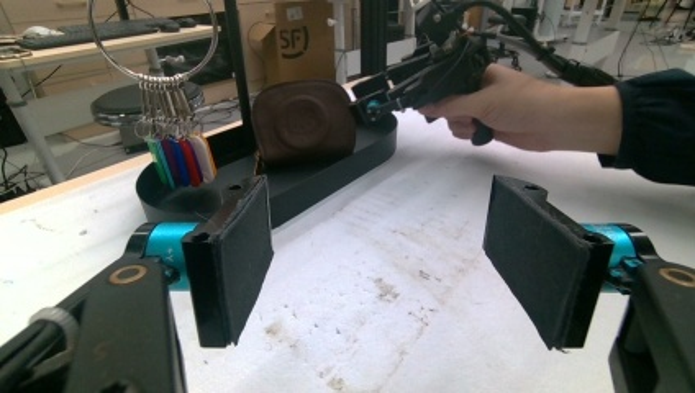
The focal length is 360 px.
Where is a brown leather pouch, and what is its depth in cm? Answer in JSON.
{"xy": [302, 118], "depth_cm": 34.4}
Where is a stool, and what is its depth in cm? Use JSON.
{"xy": [117, 107], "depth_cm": 99.9}
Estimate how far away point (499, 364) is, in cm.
19.1
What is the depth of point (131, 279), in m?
0.07
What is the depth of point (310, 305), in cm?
22.9
